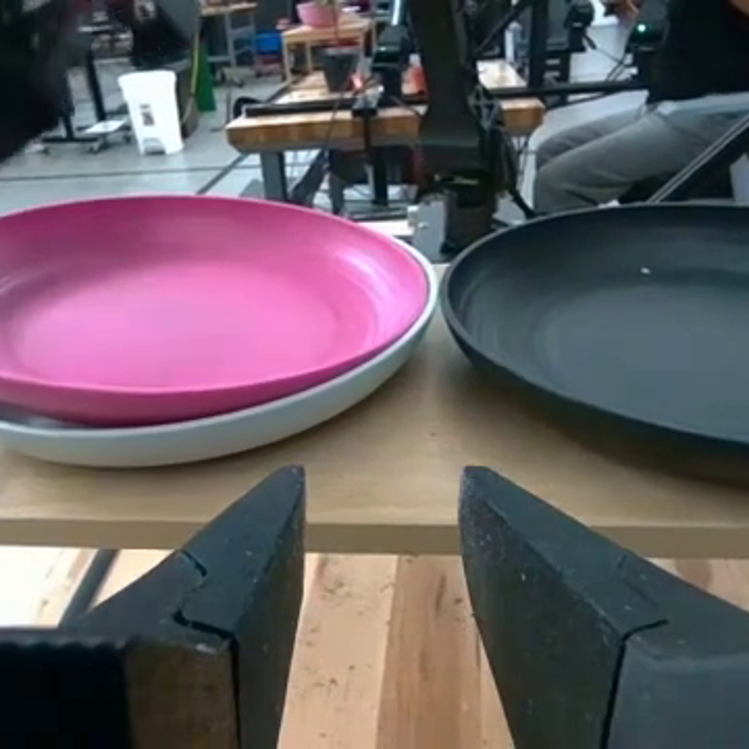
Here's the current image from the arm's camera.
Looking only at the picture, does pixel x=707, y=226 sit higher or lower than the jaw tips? Higher.
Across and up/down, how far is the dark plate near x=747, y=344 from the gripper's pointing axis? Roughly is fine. Right 15cm, down 2cm.
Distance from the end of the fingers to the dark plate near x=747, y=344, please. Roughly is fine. About 22cm.
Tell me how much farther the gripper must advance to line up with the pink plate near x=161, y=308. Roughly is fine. About 19cm.
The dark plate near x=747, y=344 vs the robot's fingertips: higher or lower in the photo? Higher.
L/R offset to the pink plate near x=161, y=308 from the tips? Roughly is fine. Left 9cm.
